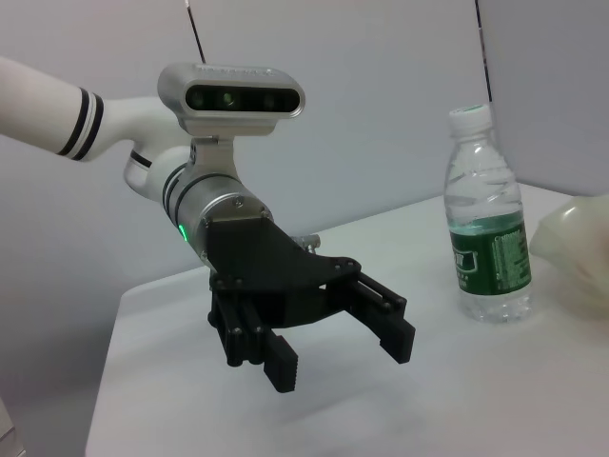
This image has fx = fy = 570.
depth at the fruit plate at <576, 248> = 0.526 metres
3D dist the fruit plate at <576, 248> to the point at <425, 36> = 0.447 metres
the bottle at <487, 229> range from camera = 0.462 metres
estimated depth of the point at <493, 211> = 0.460 metres
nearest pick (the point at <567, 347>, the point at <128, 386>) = The point at <567, 347>
